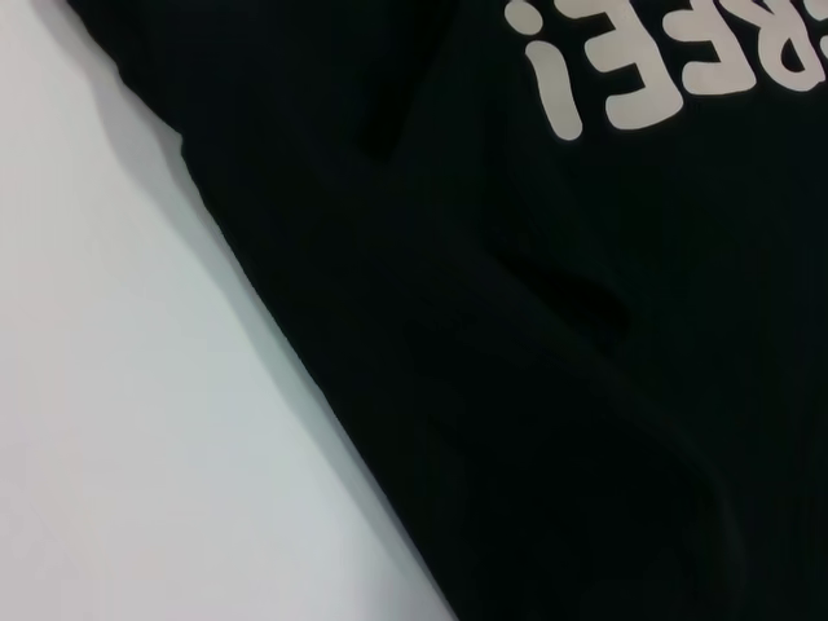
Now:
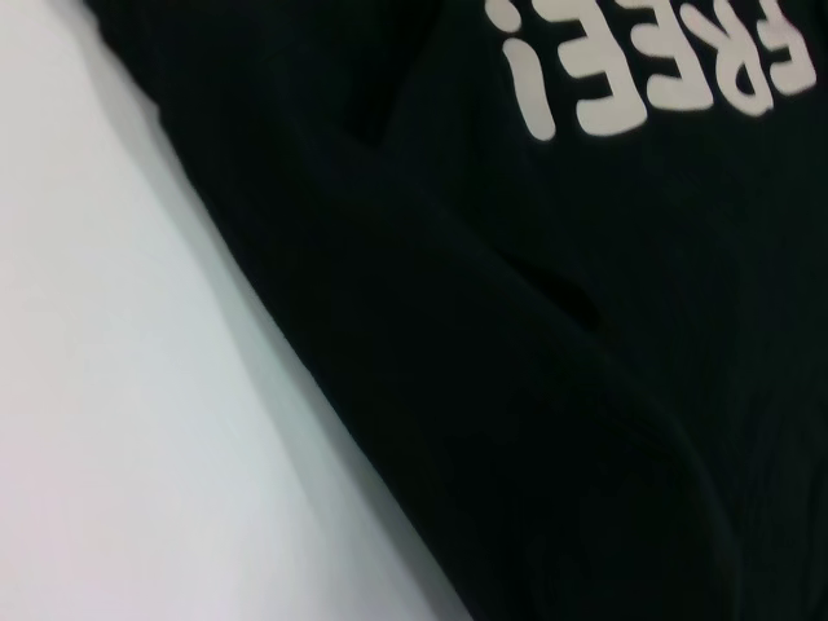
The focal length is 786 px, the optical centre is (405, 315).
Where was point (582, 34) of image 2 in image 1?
[610, 28]
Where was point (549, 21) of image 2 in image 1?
[573, 18]
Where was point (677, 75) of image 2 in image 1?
[715, 59]
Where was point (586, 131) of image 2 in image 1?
[616, 126]
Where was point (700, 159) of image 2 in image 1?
[744, 144]
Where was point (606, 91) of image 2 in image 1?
[637, 83]
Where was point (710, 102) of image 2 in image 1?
[753, 83]
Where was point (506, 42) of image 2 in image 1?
[528, 45]
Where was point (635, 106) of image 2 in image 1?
[670, 96]
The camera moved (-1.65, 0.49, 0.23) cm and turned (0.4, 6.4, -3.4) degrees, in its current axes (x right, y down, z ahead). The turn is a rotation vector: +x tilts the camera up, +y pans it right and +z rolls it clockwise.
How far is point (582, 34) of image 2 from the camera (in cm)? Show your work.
In image 1: (610, 28)
Lens distortion: small
Corrected for the turn = (610, 28) rotated by (-0.4, -6.4, 3.4) degrees = (534, 51)
Shift in x = 534 - 582 = -48 px
Pixels from centre = 534 - 405 = 129 px
Depth = (focal length * move right - pixels from centre * move ahead) / shift = (786 * (-1.65) - 129 * 0.23) / (-48) = (-1296.9 - 29.67) / (-48) = -1326.57 / (-48) = 27.6 cm
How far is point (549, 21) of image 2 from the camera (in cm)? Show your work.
In image 1: (573, 18)
Lens distortion: small
Corrected for the turn = (573, 18) rotated by (-0.4, -6.4, 3.4) degrees = (499, 37)
Shift in x = 499 - 549 = -50 px
Pixels from centre = 499 - 405 = 94 px
Depth = (focal length * move right - pixels from centre * move ahead) / shift = (786 * (-1.65) - 94 * 0.23) / (-50) = (-1296.9 - 21.62) / (-50) = -1318.52 / (-50) = 26.4 cm
